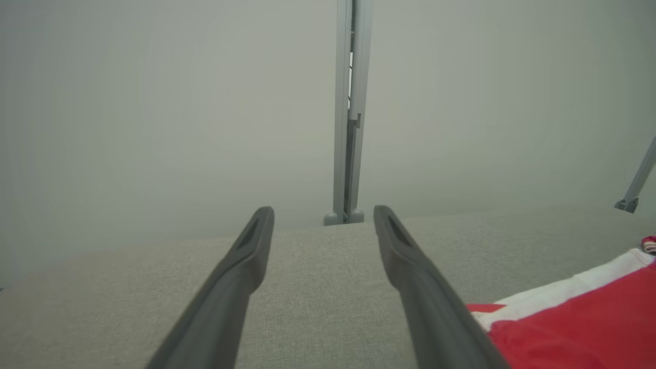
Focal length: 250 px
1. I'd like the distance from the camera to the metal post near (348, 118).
0.620 meters
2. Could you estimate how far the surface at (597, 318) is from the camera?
0.215 meters
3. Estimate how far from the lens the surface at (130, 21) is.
0.457 meters
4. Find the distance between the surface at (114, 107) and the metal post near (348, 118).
0.507 meters
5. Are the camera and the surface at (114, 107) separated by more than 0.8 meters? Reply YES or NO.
NO
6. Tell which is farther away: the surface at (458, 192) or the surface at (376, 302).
the surface at (458, 192)
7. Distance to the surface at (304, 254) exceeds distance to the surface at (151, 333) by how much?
0.112 meters
